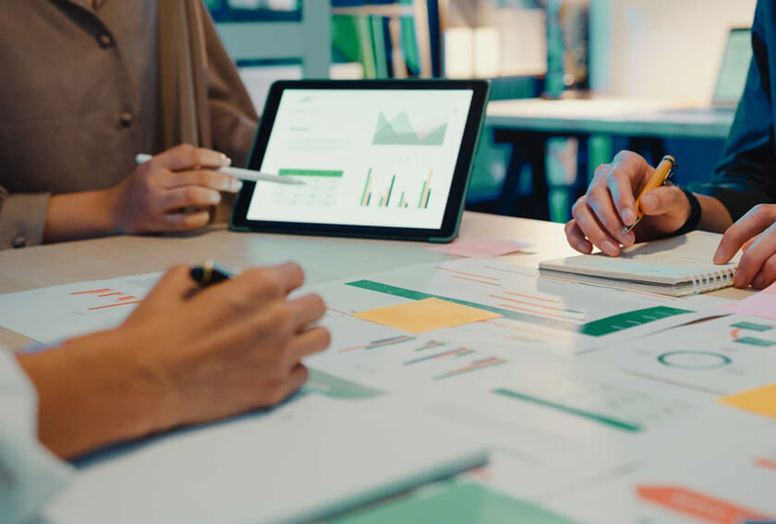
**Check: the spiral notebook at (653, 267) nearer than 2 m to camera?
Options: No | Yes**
Yes

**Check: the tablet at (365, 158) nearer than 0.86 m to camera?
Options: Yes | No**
No

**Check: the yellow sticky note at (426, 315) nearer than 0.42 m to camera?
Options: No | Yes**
No

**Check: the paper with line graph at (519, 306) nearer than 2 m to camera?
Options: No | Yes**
Yes

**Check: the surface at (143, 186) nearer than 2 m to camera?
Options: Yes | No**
Yes

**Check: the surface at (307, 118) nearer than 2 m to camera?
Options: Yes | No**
Yes

